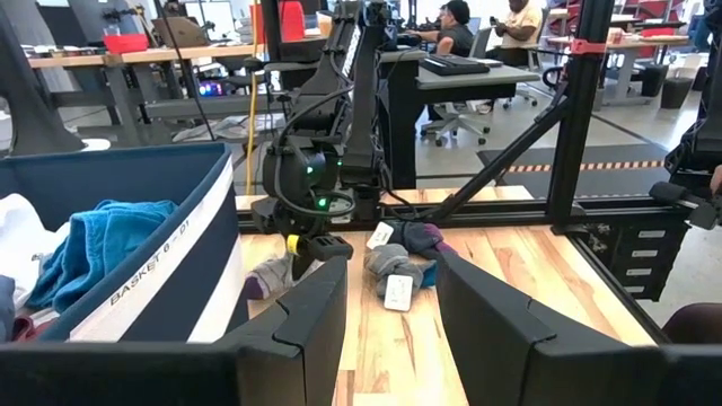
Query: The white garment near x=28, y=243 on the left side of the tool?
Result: Yes.
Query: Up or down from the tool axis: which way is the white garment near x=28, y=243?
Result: Down.
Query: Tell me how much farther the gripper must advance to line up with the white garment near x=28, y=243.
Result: 0.20m.
